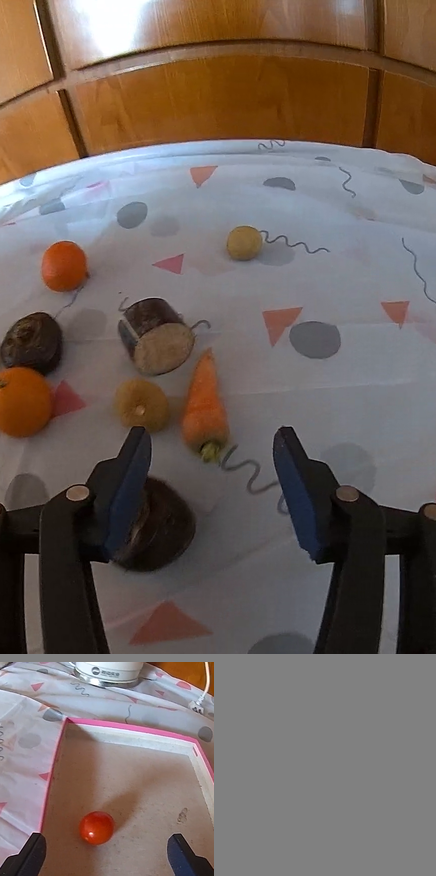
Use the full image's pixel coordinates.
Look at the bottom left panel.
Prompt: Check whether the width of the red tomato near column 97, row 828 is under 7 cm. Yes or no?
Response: Yes

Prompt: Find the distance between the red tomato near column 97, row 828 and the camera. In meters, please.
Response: 0.164

